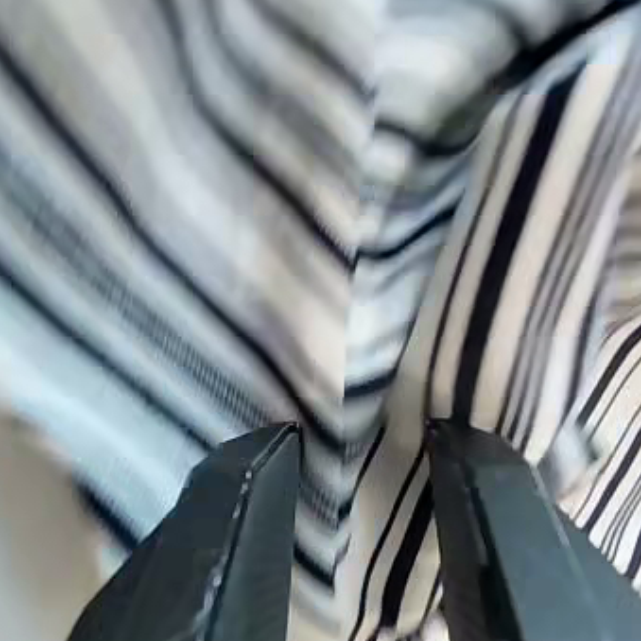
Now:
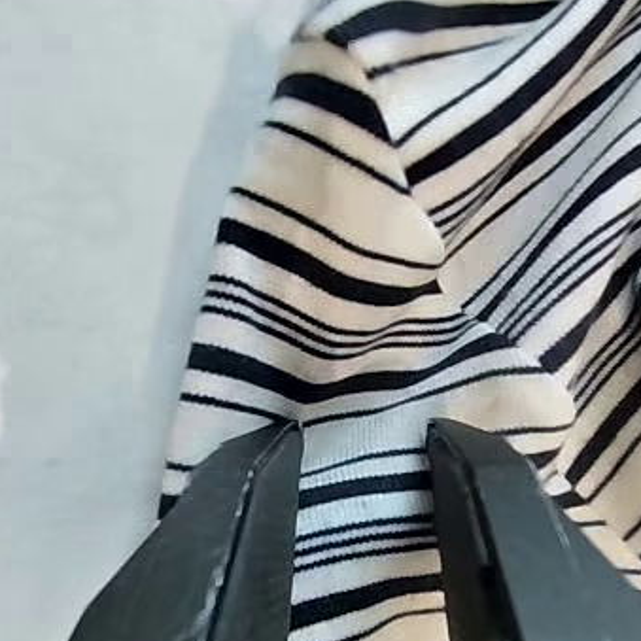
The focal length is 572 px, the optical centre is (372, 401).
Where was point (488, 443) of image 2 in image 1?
on the gripper
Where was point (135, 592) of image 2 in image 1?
on the gripper
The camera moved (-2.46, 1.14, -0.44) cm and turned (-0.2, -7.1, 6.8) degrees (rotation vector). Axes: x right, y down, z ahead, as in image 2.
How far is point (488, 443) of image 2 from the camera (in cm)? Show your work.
In image 1: it moves with the camera, so can't triangulate
Estimated depth ~ 8.7 cm
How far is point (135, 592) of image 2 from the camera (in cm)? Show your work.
In image 1: it moves with the camera, so can't triangulate
Estimated depth ~ 6.1 cm
